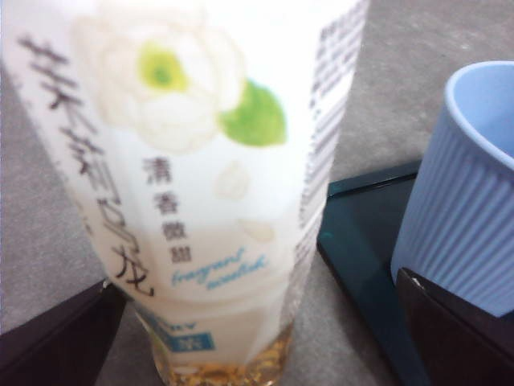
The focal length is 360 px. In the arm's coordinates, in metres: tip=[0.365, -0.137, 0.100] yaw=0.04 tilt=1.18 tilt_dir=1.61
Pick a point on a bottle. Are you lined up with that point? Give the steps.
Bottle: pixel (201, 185)
Going straight down, the gripper lands at: (265, 368)
Error right in the image ~ -0.011 m
Error up in the image ~ -0.025 m (as if seen from straight overhead; perspective puts the point's pixel above the landing spot)
Image right, in the arm's axes = (cos(yaw), sin(yaw)) = (cos(0.04), sin(0.04)) = (0.999, 0.040)
Image up, in the arm's axes = (-sin(yaw), cos(yaw)) = (-0.040, 0.999)
Move = error right * image right + error up * image up = -0.011 * (0.999, 0.040) + (-0.025) * (-0.040, 0.999) = (-0.010, -0.025) m
Target = tip + move = (0.365, -0.137) + (-0.010, -0.025) = (0.355, -0.162) m
Length of the move = sqrt((-0.010)**2 + (-0.025)**2) = 0.027 m
Lined up (within 0.02 m)? 0.027 >= 0.02, so no
